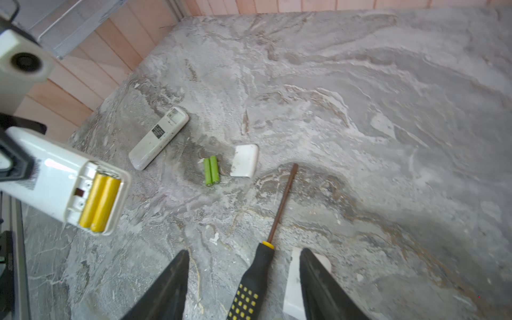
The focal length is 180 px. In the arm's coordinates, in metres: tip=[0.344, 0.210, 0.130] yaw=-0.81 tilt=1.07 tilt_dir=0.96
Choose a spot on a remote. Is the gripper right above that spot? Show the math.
Remote: pixel (55, 177)
Going straight down, the gripper lands at: (280, 268)
Offset right in the image ≈ -0.155 m
Offset up in the image ≈ 0.061 m
Image right, in the arm's axes = (cos(yaw), sin(yaw)) = (cos(-0.81), sin(-0.81)) = (0.689, -0.724)
Image up, in the arm's axes = (-sin(yaw), cos(yaw)) = (0.724, 0.689)
Move = offset right × image right + offset up × image up = -0.155 × (0.689, -0.724) + 0.061 × (0.724, 0.689) = (-0.063, 0.154) m
Target = tip + move = (0.344, 0.210) + (-0.063, 0.154) = (0.281, 0.364) m
Distance to move = √((-0.063)² + 0.154²) = 0.166 m
Lined up (within 0.02 m)? 0.166 ≥ 0.02, so no
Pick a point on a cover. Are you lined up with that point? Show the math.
Cover: pixel (292, 288)
Going straight down, the gripper lands at: (280, 268)
Offset right in the image ≈ 0.012 m
Offset up in the image ≈ -0.015 m
Image right, in the arm's axes = (cos(yaw), sin(yaw)) = (cos(-0.81), sin(-0.81)) = (0.689, -0.724)
Image up, in the arm's axes = (-sin(yaw), cos(yaw)) = (0.724, 0.689)
Move = offset right × image right + offset up × image up = 0.012 × (0.689, -0.724) + (-0.015) × (0.724, 0.689) = (-0.003, -0.019) m
Target = tip + move = (0.344, 0.210) + (-0.003, -0.019) = (0.341, 0.191) m
Distance to move = √((-0.003)² + (-0.019)²) = 0.019 m
Lined up (within 0.02 m)? 0.019 < 0.02, so yes
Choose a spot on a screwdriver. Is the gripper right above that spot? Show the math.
Screwdriver: pixel (255, 272)
Going straight down, the gripper lands at: (280, 268)
Offset right in the image ≈ -0.023 m
Offset up in the image ≈ -0.003 m
Image right, in the arm's axes = (cos(yaw), sin(yaw)) = (cos(-0.81), sin(-0.81)) = (0.689, -0.724)
Image up, in the arm's axes = (-sin(yaw), cos(yaw)) = (0.724, 0.689)
Move = offset right × image right + offset up × image up = -0.023 × (0.689, -0.724) + (-0.003) × (0.724, 0.689) = (-0.018, 0.015) m
Target = tip + move = (0.344, 0.210) + (-0.018, 0.015) = (0.326, 0.225) m
Distance to move = √((-0.018)² + 0.015²) = 0.023 m
Lined up (within 0.02 m)? 0.023 ≥ 0.02, so no
